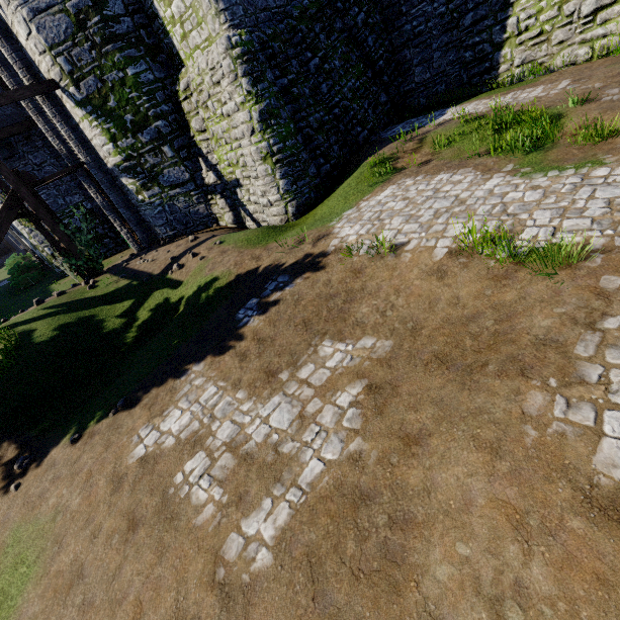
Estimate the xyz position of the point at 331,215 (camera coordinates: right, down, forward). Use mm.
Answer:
(643, -2823, 9662)

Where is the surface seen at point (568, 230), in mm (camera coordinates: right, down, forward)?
(3843, -1187, 4723)

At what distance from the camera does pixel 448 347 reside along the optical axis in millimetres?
4416

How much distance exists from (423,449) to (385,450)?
0.45m

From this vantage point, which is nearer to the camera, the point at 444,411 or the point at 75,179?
the point at 444,411

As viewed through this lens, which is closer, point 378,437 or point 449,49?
point 378,437

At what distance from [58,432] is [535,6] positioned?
18.6 m

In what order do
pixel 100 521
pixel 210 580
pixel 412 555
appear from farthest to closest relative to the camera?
pixel 100 521
pixel 210 580
pixel 412 555

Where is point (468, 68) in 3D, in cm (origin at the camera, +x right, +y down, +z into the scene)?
(626, -952, 1255)

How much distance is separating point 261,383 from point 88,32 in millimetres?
14461

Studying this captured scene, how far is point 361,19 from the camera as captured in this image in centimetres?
1254

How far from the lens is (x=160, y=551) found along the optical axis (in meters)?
3.98

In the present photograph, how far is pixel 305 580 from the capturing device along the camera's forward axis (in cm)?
306

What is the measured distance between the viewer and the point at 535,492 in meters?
2.55

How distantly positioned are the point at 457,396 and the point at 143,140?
50.4 feet

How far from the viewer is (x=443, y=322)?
15.9 ft

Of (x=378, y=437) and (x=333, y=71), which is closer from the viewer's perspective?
(x=378, y=437)

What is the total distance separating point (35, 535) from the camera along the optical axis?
5138mm

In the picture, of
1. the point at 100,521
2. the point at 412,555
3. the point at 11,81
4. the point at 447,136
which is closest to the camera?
the point at 412,555

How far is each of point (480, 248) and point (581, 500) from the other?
12.6 feet

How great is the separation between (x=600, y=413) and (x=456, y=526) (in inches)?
61.7

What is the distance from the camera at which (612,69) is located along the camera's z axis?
8.56 meters

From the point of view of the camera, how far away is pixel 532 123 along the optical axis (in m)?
7.57
